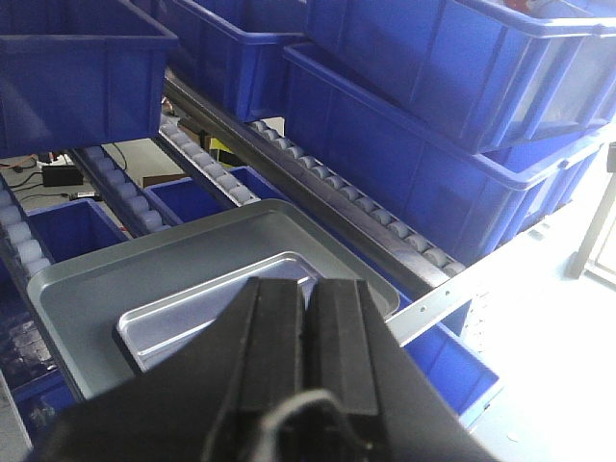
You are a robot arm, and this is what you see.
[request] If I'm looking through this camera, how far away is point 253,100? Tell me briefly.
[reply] Roughly 88.4 cm.
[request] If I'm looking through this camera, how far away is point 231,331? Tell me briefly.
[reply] Roughly 9.1 cm.
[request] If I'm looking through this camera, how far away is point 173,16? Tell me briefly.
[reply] Roughly 96.2 cm.
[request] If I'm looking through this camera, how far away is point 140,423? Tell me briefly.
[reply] Roughly 6.1 cm.
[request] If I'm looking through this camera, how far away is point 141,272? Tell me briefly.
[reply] Roughly 53.5 cm.
